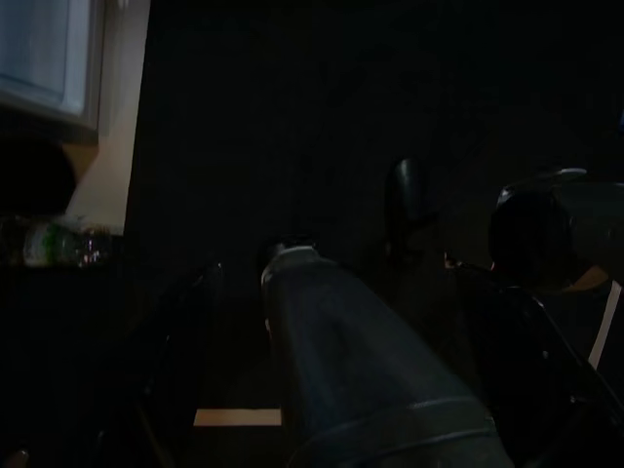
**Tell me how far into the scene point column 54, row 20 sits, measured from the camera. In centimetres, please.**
46.2

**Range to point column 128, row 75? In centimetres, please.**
57.0

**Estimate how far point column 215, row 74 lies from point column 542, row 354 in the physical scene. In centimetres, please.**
60.7

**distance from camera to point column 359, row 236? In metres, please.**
0.641

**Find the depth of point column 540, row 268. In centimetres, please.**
26.6

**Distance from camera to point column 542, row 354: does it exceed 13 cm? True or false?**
false

